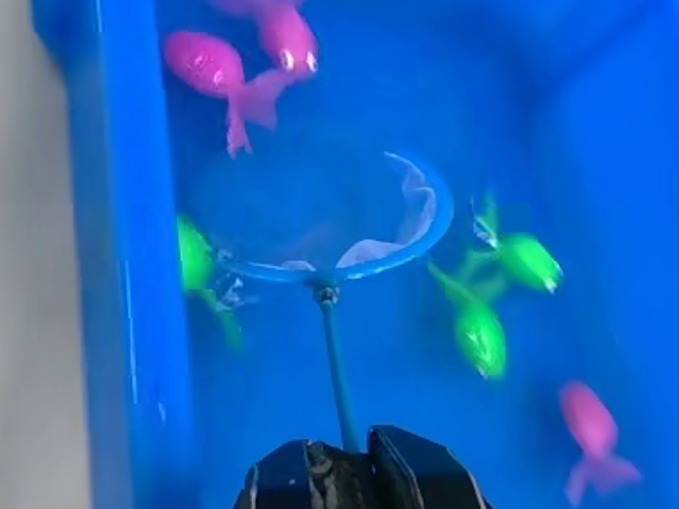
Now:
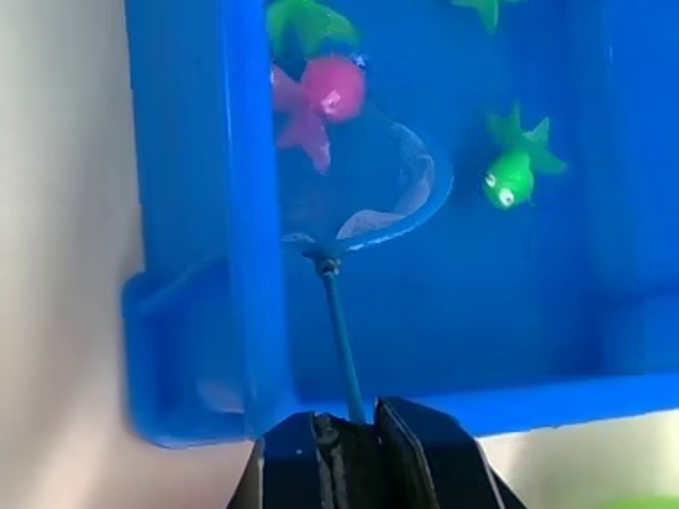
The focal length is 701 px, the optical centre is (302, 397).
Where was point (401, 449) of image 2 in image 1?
on the gripper
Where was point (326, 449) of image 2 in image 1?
on the gripper
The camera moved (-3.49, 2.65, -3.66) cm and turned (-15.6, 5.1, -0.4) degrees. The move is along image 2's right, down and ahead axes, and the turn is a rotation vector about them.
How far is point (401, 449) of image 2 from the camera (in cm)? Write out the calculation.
In image 1: it moves with the camera, so can't triangulate
Depth ≈ 7.5 cm
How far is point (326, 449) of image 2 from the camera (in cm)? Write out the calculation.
In image 1: it moves with the camera, so can't triangulate
Depth ≈ 8.0 cm
